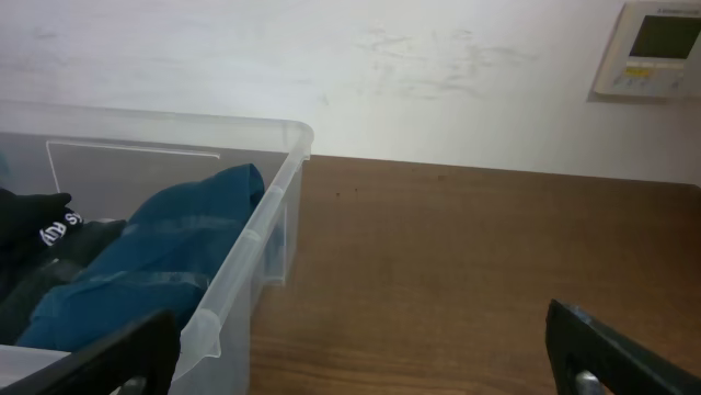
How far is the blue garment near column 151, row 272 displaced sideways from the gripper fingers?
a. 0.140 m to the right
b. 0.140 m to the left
b
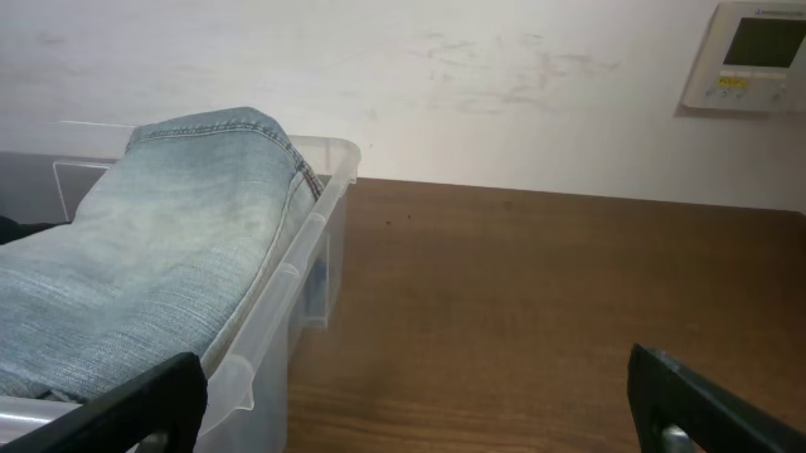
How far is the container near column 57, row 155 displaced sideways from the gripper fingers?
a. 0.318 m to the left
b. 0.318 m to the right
a
